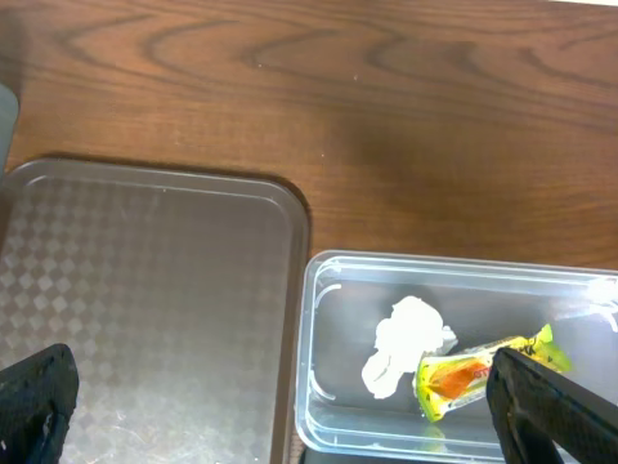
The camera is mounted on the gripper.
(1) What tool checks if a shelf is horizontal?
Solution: A spirit level
(2) What distance is the surface at [95, 182] from the camera at in inches? Number only.
Solution: 15.7
(3) Camera distance of the crumpled tissue at [403, 342] in inches? Number only.
Solution: 14.1
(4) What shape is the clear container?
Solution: The clear container is rectangular with rounded corners.
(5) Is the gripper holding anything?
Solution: No, the gripper's fingers are wide apart with nothing held between them.
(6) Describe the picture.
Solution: Two black gripper fingers are seen above a wooden table with a brown tray on the left and a clear container on the right holding a crumpled white tissue and a yellow wrapper.
(7) Of the surface at [243, 289] and the surface at [561, 48], which is a longer way from the camera?
Solution: surface at [561, 48]
